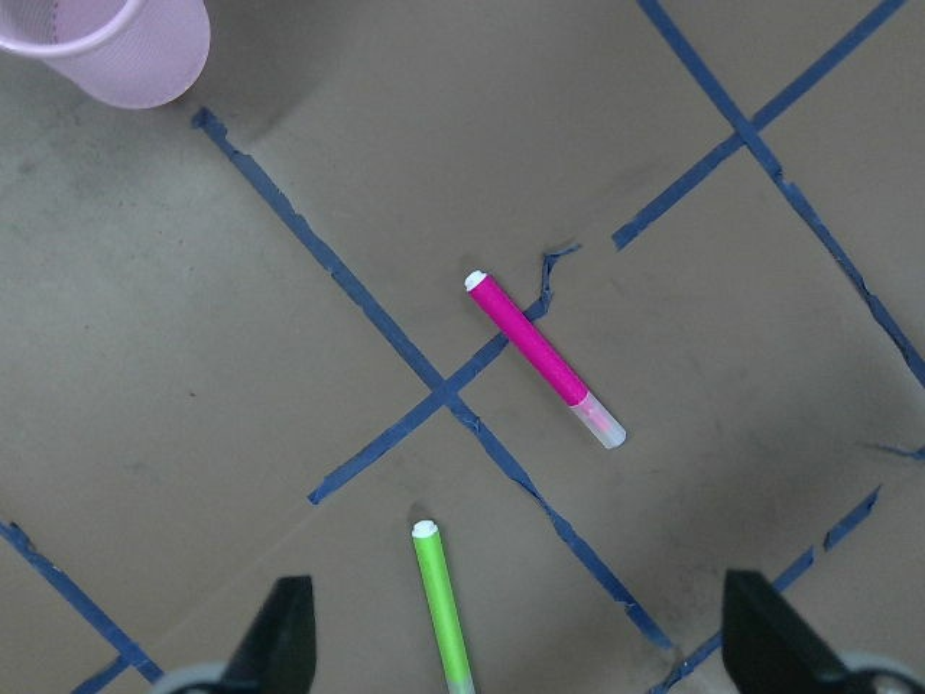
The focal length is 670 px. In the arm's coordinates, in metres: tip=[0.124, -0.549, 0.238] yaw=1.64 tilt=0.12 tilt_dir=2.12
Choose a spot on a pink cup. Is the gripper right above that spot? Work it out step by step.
Pink cup: at (133, 54)
Where the gripper would land: (444, 430)
Offset right in the image: about -0.143 m
Offset up in the image: about 0.186 m
Image right, in the arm's axes = (cos(yaw), sin(yaw)) = (cos(1.64), sin(1.64)) = (-0.069, 0.998)
Image up, in the arm's axes = (-sin(yaw), cos(yaw)) = (-0.998, -0.069)
Move = offset right * image right + offset up * image up = -0.143 * (-0.069, 0.998) + 0.186 * (-0.998, -0.069) = (-0.176, -0.156) m
Target = tip + move = (0.124, -0.549) + (-0.176, -0.156) = (-0.052, -0.705) m
Length of the move = sqrt((-0.176)^2 + (-0.156)^2) = 0.235 m
Lined up (within 0.02 m)? 0.235 >= 0.02, so no
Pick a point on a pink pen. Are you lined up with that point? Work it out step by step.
Pink pen: at (483, 288)
Where the gripper would land: (444, 430)
Offset right in the image: about 0.023 m
Offset up in the image: about 0.084 m
Image right, in the arm's axes = (cos(yaw), sin(yaw)) = (cos(1.64), sin(1.64)) = (-0.069, 0.998)
Image up, in the arm's axes = (-sin(yaw), cos(yaw)) = (-0.998, -0.069)
Move = offset right * image right + offset up * image up = 0.023 * (-0.069, 0.998) + 0.084 * (-0.998, -0.069) = (-0.085, 0.017) m
Target = tip + move = (0.124, -0.549) + (-0.085, 0.017) = (0.039, -0.532) m
Length of the move = sqrt((-0.085)^2 + 0.017^2) = 0.087 m
Lined up (within 0.02 m)? 0.087 >= 0.02, so no
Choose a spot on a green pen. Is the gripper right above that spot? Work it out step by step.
Green pen: at (425, 535)
Where the gripper would land: (444, 430)
Offset right in the image: about -0.012 m
Offset up in the image: about -0.060 m
Image right, in the arm's axes = (cos(yaw), sin(yaw)) = (cos(1.64), sin(1.64)) = (-0.069, 0.998)
Image up, in the arm's axes = (-sin(yaw), cos(yaw)) = (-0.998, -0.069)
Move = offset right * image right + offset up * image up = -0.012 * (-0.069, 0.998) + (-0.060) * (-0.998, -0.069) = (0.061, -0.008) m
Target = tip + move = (0.124, -0.549) + (0.061, -0.008) = (0.185, -0.557) m
Length of the move = sqrt(0.061^2 + (-0.008)^2) = 0.062 m
Lined up (within 0.02 m)? 0.062 >= 0.02, so no
